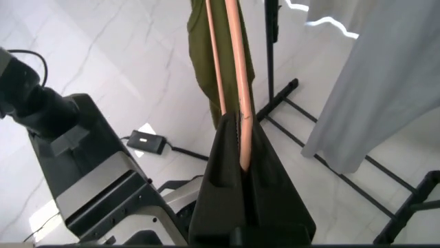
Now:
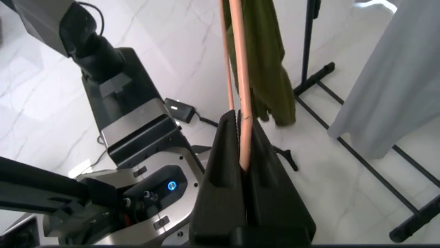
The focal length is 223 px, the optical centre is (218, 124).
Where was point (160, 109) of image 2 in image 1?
[125, 163]
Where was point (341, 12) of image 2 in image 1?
[296, 31]
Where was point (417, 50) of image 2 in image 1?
[379, 79]
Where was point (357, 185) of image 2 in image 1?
[336, 198]
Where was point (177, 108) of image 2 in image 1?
[146, 140]
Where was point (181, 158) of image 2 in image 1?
[154, 220]
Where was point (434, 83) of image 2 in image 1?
[395, 103]
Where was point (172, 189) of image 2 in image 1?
out of view
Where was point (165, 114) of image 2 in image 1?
[131, 170]
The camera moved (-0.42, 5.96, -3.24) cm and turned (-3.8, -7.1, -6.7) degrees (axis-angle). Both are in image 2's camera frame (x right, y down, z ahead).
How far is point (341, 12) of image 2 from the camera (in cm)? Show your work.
In image 1: (296, 31)
Lens distortion: small
With the camera's turn undone = (296, 31) rotated by (3.8, 7.1, 6.7) degrees = (344, 20)
Disparity in y = 20 - 12 = 8 px, too small to triangulate
Estimated depth ≈ 130.3 cm
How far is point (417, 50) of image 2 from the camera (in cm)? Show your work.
In image 1: (379, 79)
Lens distortion: small
With the camera's turn undone = (379, 79) rotated by (3.8, 7.1, 6.7) degrees = (434, 81)
Disparity in y = 81 - 50 = 31 px
Pixels from centre = 81 - 124 = -43 px
Depth = (focal length · move down - pixels from centre · move ahead) / disparity = (223 · 5.96 - (-43) · (-3.24)) / 31 = (1329.08 - 139.32) / 31 = 1189.76 / 31 = 38.4 cm
